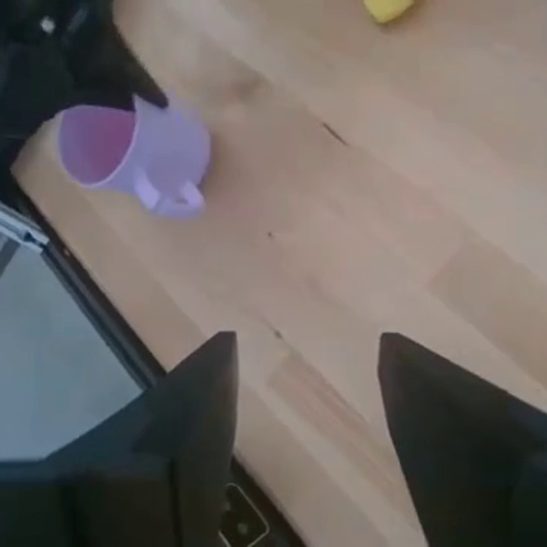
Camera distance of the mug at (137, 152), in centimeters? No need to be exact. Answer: 34 centimeters
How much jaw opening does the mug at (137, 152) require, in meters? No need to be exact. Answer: 0.07 meters
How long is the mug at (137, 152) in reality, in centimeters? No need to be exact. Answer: 11 centimeters
